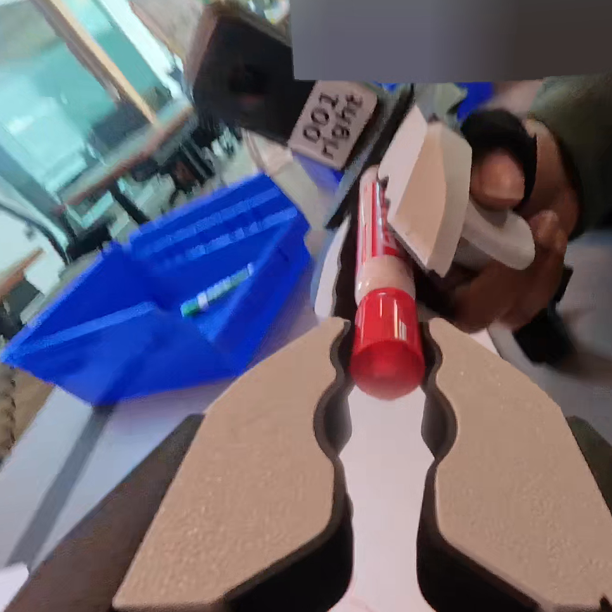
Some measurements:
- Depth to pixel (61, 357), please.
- Roughly 55.3 cm.
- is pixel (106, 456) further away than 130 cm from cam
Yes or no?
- No.
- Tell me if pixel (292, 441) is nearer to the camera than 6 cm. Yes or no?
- No.
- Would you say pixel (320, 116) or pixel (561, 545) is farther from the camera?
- Pixel (320, 116).
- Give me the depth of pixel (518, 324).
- Roughly 22.1 cm.
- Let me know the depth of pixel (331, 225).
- Roughly 23.6 cm.
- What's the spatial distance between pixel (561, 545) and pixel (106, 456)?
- Roughly 52.1 cm.
